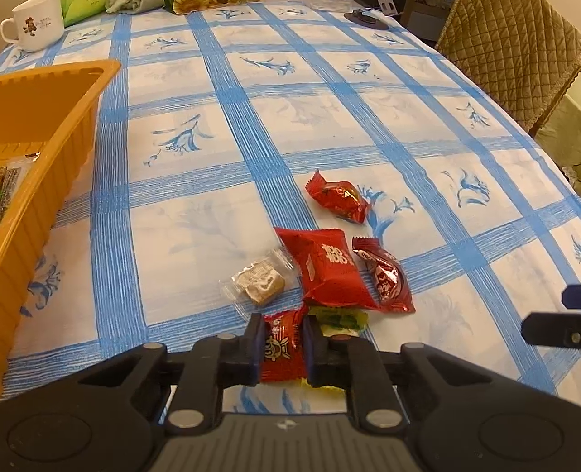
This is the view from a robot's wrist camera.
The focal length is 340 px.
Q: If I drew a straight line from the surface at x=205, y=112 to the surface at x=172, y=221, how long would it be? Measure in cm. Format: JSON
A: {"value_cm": 12.7}
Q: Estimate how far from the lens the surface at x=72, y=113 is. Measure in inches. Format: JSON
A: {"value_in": 6.6}
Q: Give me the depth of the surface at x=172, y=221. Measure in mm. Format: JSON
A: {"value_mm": 207}
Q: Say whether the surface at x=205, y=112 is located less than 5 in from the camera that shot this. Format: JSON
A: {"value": false}
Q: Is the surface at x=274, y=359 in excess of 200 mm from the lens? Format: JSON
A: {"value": false}
